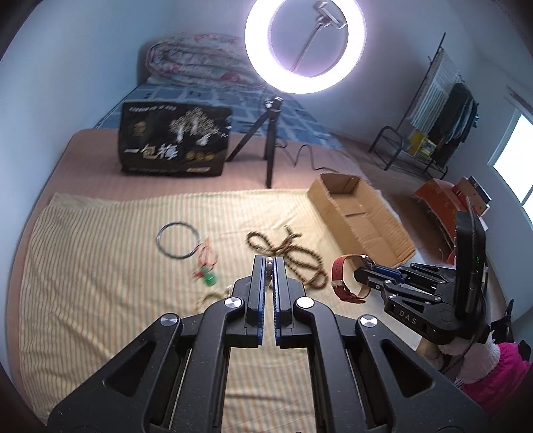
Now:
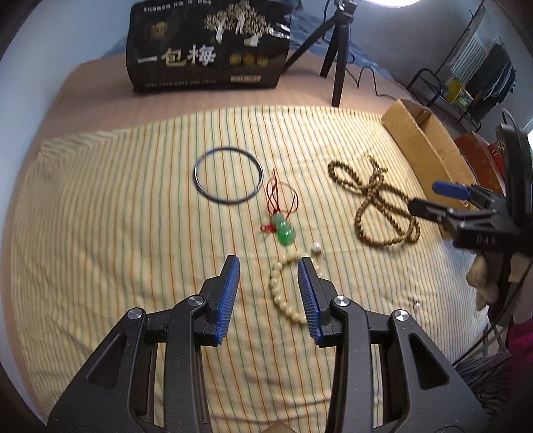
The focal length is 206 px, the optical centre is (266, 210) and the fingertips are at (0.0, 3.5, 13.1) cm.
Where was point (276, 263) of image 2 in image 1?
[201, 296]
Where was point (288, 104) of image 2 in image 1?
[227, 189]
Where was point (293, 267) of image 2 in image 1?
[213, 298]
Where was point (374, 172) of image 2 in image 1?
[287, 237]
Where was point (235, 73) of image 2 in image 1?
[190, 165]
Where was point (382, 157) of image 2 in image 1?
[299, 225]
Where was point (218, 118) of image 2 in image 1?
[175, 201]
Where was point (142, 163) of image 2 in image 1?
[126, 228]
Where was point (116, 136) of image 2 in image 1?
[109, 205]
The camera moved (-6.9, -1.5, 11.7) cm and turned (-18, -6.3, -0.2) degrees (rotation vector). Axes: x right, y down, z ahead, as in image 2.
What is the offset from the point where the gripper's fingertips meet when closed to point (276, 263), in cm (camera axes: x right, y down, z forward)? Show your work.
Match in image 1: (201, 296)
Lens distortion: too large to triangulate
Depth by eye ~ 17.5 cm
Right of the camera ~ 0.8 cm
Down from the camera ~ 4.7 cm
Offset = (right, down, depth) - fingertips = (0.8, 4.7, 17.5) - (0.0, 3.5, 13.1) = (0.8, 1.2, 4.4) cm
If I closed now, would that point be between the fingertips? no
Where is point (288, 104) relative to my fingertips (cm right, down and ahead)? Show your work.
Match in image 1: (227, 189)
Lens distortion: too large to triangulate
Depth by eye ~ 28.5 cm
Right of the camera ~ 3.4 cm
Down from the camera ~ -16.3 cm
Offset = (right, down, depth) - fingertips = (3.4, -16.3, 28.5) - (0.0, 3.5, 13.1) = (3.4, -19.8, 15.4) cm
If I closed now, would that point be between the fingertips? no
